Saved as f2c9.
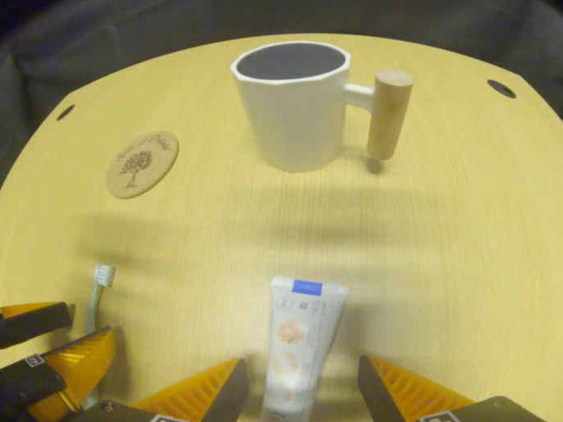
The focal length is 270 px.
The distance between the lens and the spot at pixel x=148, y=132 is twenty-eight centimetres.
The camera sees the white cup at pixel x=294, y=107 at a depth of fifteen centimetres.
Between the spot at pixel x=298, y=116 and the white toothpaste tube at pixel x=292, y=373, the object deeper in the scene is the spot at pixel x=298, y=116.
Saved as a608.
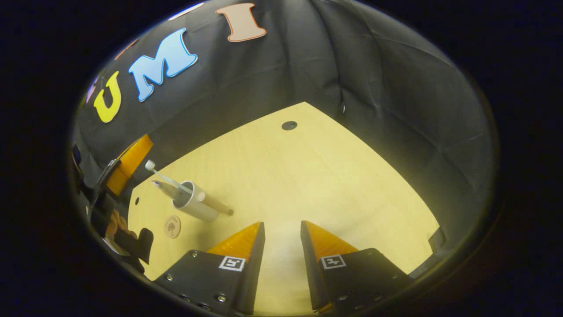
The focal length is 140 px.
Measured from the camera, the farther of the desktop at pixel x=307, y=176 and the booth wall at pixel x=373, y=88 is the booth wall.
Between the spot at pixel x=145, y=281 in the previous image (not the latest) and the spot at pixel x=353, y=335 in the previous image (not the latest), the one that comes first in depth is the spot at pixel x=353, y=335 in the previous image (not the latest).
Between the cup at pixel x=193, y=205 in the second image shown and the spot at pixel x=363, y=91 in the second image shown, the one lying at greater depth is the spot at pixel x=363, y=91 in the second image shown.
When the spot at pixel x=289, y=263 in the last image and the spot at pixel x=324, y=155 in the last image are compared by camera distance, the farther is the spot at pixel x=324, y=155 in the last image.
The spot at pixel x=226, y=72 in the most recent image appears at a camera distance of forty-one centimetres.
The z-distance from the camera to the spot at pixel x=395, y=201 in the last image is twenty-one centimetres.
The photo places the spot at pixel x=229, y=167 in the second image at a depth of forty centimetres.
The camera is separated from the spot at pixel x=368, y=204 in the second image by twenty-three centimetres.
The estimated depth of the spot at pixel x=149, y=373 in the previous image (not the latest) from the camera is fifteen centimetres.
